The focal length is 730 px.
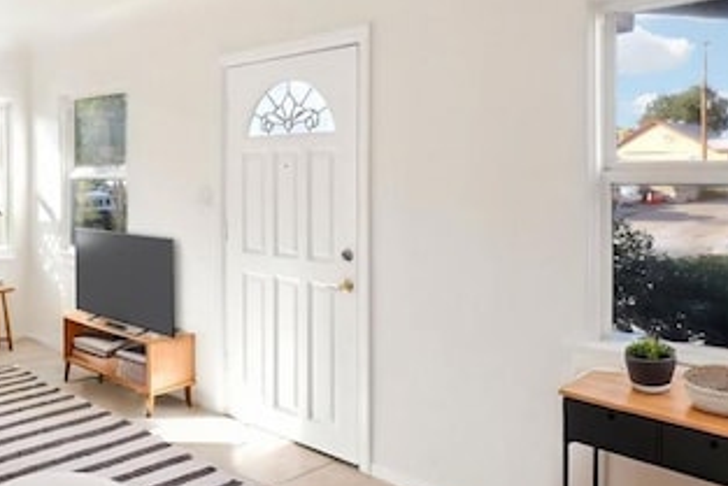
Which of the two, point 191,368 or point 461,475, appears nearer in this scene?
point 461,475

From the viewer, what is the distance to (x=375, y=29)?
335 cm

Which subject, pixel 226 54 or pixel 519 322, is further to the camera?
pixel 226 54

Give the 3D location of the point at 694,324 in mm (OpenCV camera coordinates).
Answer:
(1107, 270, 2826)

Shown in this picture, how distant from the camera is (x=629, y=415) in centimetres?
248

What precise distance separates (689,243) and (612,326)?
402 mm

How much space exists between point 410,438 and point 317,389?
57cm

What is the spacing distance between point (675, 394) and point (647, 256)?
0.51m

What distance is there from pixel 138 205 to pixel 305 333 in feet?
5.31

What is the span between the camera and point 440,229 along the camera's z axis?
127 inches

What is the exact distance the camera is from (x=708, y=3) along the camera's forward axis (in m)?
2.67

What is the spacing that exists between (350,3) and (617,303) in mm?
1736

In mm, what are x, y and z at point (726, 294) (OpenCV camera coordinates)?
(1181, 159, 2753)

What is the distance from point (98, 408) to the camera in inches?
165

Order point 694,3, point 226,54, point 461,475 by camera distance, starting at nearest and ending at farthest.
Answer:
point 694,3 < point 461,475 < point 226,54

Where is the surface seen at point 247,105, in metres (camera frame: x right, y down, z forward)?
(-0.64, -0.76, 3.93)

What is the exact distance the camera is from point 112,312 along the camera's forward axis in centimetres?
461

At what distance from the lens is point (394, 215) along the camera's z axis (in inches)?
133

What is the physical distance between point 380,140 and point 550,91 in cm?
80

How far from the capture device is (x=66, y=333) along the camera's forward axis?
468 cm

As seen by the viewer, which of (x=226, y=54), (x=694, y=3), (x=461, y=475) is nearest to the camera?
(x=694, y=3)

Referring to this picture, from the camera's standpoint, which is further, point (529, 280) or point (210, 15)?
point (210, 15)

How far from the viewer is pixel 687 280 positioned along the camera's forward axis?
2822 mm
